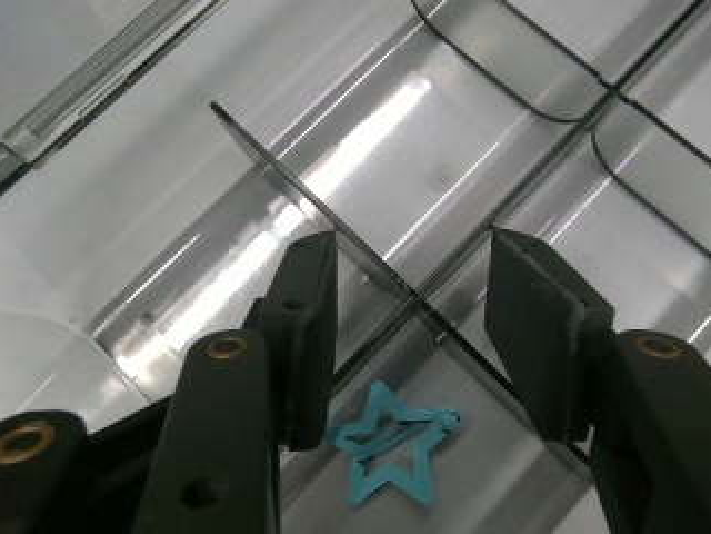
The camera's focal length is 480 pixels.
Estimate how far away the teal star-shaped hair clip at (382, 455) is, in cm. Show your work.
Real span ≈ 2.3 cm
Endpoints: (370, 495), (401, 400)
Apparent span = √((401 - 370)² + (495 - 400)²) = 100 px
Depth = focal length × real span / apparent span = 480 × 2.3 / 100 = 11.0 cm
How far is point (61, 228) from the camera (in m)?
0.126
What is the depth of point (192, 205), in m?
0.124
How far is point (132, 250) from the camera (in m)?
0.123
